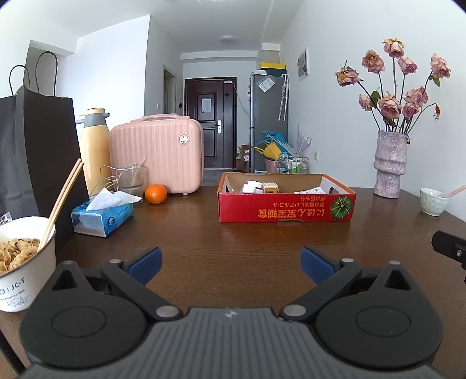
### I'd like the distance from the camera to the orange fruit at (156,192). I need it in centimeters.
58.1 cm or so.

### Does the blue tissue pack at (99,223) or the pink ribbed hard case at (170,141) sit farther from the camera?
The pink ribbed hard case is the more distant one.

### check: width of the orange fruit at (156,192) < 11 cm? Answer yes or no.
Yes.

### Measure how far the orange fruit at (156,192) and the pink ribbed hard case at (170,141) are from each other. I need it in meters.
Just about 0.157 m.

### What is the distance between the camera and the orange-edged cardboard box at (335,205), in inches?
I'd say 18.3 in.

